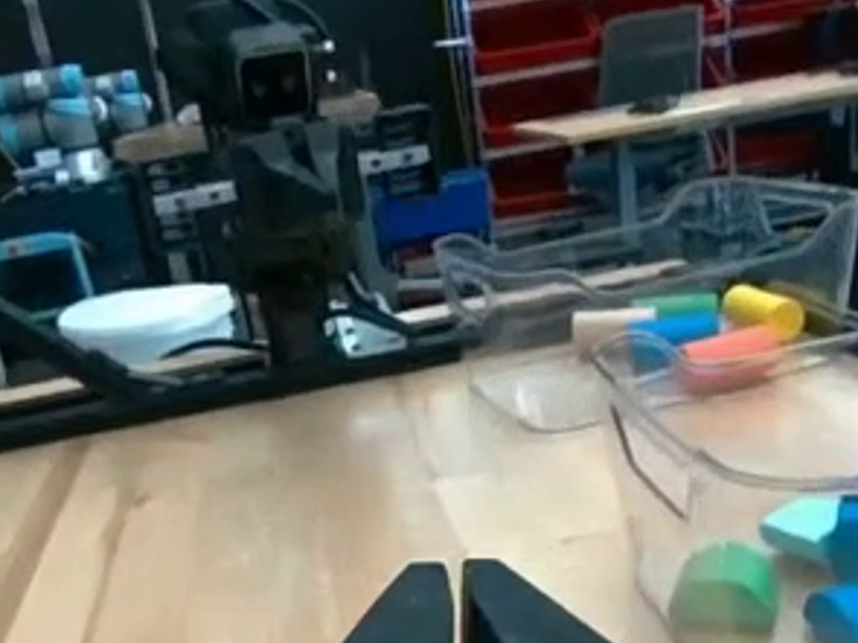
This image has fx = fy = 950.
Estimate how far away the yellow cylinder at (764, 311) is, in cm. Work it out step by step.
Real size ~ 5.5 cm
Edges: (726, 299), (800, 324)
Size in the image = sqrt((800 - 726)**2 + (324 - 299)**2) = 78 px
Distance = focal length * real size / size in the image = 950 * 5.5 / 78 = 67.0 cm
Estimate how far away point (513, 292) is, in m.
0.773
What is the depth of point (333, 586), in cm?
46.8
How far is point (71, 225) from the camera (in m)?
2.481
